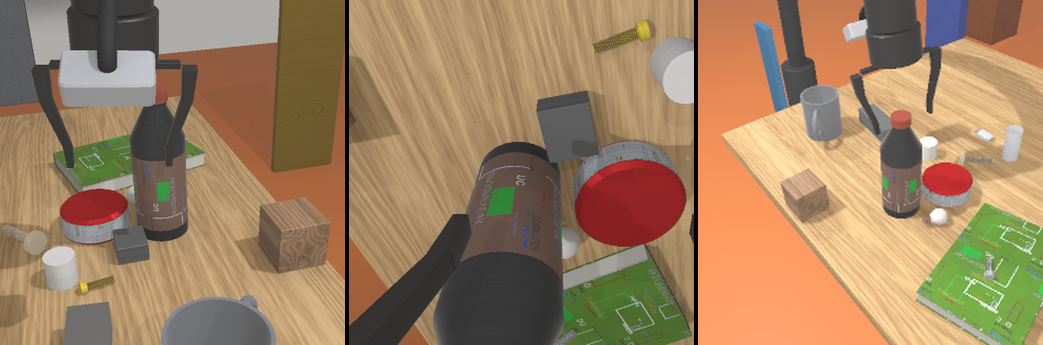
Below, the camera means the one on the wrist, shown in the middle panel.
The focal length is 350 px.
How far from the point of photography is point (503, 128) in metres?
0.262

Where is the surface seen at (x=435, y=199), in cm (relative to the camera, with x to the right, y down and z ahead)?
(-6.8, 2.1, 30.6)

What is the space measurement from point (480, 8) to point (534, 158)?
104mm

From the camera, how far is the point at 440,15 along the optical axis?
0.220 m

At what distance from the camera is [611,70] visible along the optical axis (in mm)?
228

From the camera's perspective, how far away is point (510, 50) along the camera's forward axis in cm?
22.8

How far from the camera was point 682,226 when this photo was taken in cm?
30.6

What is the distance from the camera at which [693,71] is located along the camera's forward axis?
0.190 meters

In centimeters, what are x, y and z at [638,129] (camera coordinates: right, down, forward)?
(8.8, -3.3, 25.3)

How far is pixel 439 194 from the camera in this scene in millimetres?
303

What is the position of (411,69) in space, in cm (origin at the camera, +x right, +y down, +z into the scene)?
(-7.1, -6.9, 24.2)

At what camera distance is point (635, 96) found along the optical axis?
23.7 centimetres

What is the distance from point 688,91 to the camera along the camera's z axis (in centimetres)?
19.8
